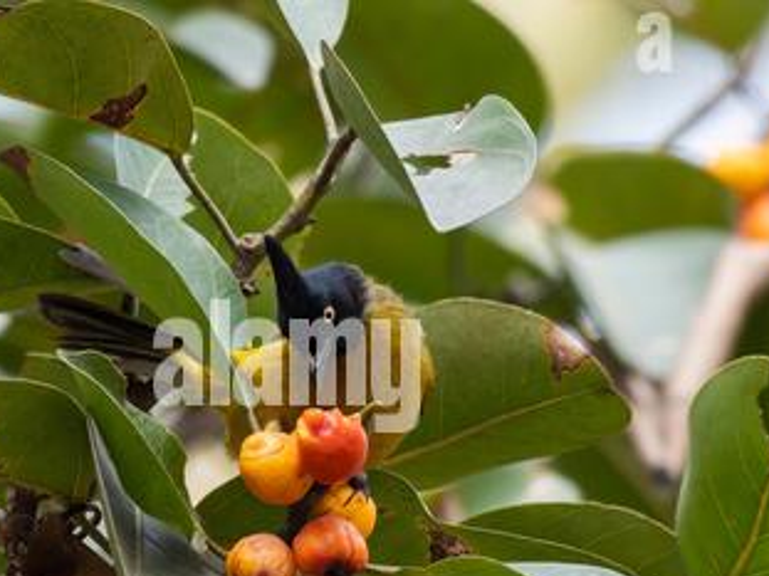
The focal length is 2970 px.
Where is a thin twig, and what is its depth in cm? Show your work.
Pixel: (297, 206)
Edge pixels: (238, 278), (354, 132)
Apparent span = sqrt((354 - 238)^2 + (278 - 132)^2) = 186 px
Real span ≈ 6.7 cm
Depth = focal length * real span / apparent span = 2970 * 6.7 / 186 = 107.0 cm
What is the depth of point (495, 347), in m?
1.171
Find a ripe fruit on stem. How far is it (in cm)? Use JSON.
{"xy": [260, 569], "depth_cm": 101.3}
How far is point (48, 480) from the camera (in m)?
1.037
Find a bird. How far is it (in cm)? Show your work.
Pixel: (283, 354)
Edge pixels: (40, 310), (431, 359)
Apparent span = sqrt((431 - 40)^2 + (359 - 310)^2) = 394 px
Real span ≈ 15.6 cm
Depth = focal length * real span / apparent span = 2970 * 15.6 / 394 = 117.6 cm
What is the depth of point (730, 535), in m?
1.168
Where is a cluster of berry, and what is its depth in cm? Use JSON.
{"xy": [327, 512], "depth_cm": 104.3}
